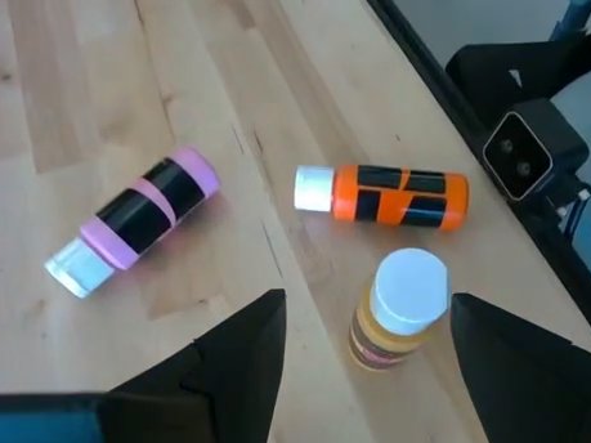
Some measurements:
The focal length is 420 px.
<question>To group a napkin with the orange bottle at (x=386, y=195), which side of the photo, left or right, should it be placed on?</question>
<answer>right</answer>
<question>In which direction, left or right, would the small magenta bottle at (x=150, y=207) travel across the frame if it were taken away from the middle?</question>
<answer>left</answer>
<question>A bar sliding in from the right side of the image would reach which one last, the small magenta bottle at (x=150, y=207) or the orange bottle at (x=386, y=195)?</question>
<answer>the small magenta bottle</answer>
